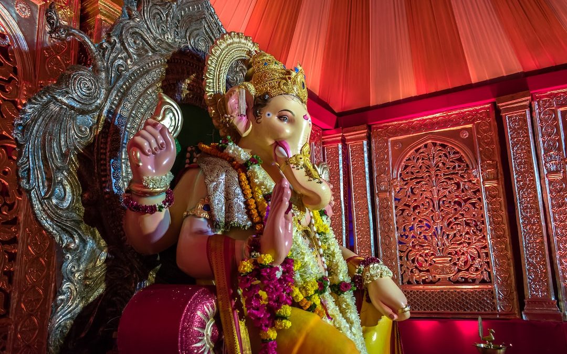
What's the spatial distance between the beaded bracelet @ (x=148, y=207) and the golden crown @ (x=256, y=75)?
1.1 m.
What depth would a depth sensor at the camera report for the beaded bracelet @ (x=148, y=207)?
2.2 m.
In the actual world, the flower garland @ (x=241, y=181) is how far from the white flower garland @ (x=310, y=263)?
0.5 m.
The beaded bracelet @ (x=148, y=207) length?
0.2 m.
